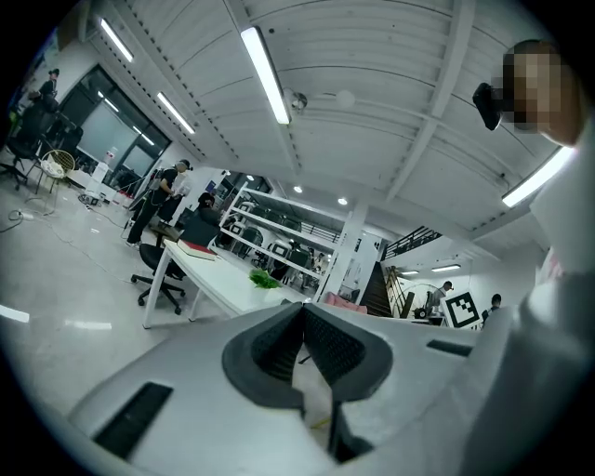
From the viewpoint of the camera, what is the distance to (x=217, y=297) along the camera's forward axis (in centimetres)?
55.4

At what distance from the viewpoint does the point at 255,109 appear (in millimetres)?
1710

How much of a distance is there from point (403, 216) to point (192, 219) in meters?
3.248

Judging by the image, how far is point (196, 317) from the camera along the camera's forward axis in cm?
117.1

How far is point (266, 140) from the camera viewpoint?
2360 millimetres

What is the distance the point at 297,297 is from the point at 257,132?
2905mm

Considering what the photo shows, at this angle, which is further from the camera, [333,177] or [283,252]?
[333,177]

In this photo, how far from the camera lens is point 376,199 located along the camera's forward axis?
7.647 feet

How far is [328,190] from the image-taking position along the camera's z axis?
103.51 inches

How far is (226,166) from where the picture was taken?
356.5 centimetres

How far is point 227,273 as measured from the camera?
88.2cm

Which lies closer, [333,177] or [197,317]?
[197,317]

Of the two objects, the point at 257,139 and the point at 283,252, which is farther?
the point at 257,139

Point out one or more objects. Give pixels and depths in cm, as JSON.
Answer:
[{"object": "plant", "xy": [265, 278], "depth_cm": 66.8}]

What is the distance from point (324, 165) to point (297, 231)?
1.358 m

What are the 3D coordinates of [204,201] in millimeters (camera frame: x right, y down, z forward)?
(-2623, -939, 3410)

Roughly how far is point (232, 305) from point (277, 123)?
2.237 m

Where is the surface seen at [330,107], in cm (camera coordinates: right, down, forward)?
(37.4, -155.9, 133.9)
